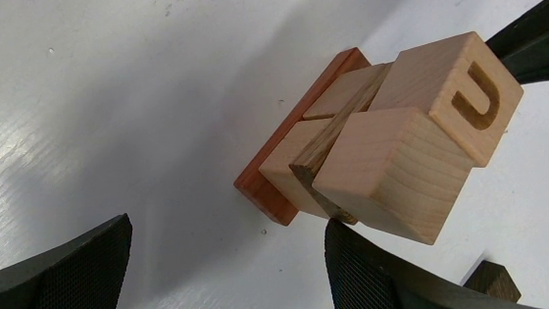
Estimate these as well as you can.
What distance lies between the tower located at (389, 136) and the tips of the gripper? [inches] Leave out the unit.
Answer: 2.7
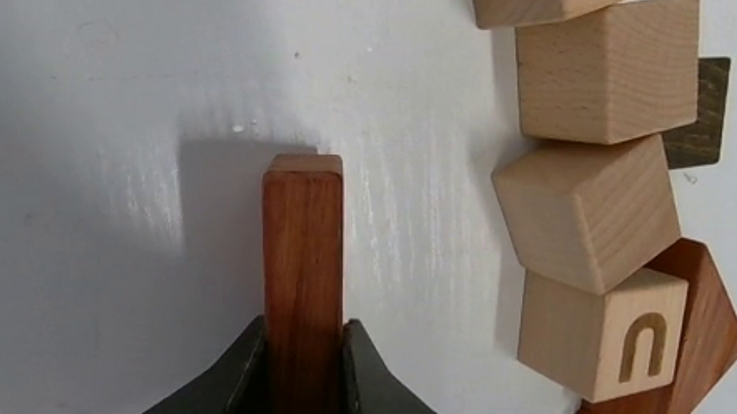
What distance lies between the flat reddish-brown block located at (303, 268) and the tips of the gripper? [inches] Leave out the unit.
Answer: 1.3
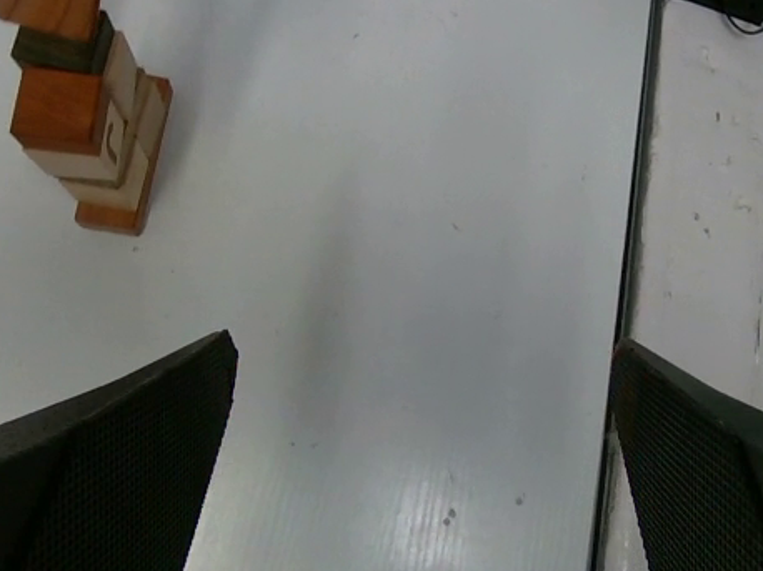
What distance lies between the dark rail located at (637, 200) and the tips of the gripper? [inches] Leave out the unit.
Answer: 12.5
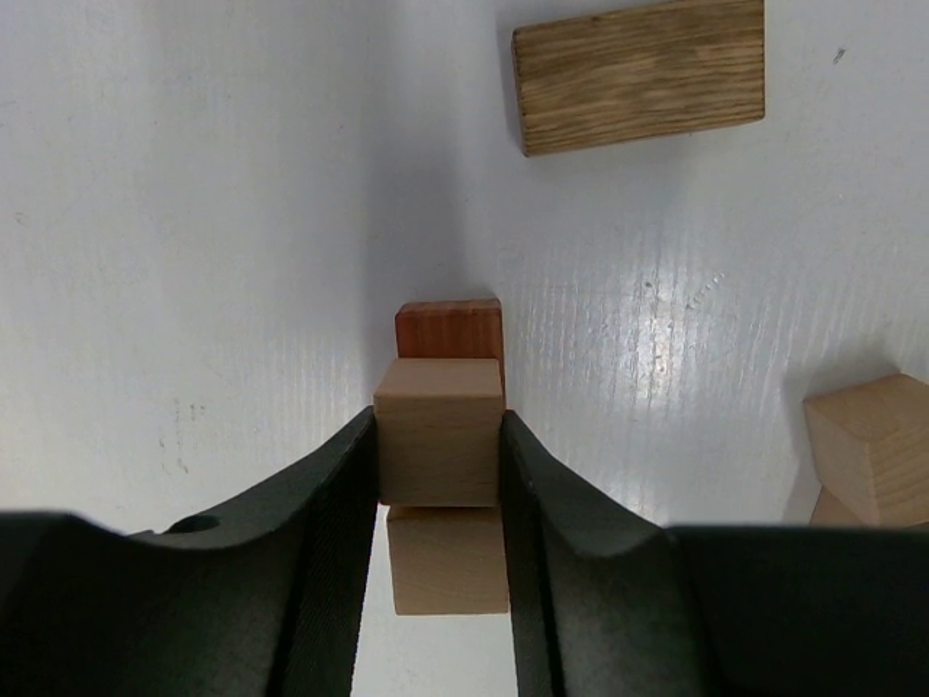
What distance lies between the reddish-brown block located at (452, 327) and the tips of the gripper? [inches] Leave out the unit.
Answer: 1.0
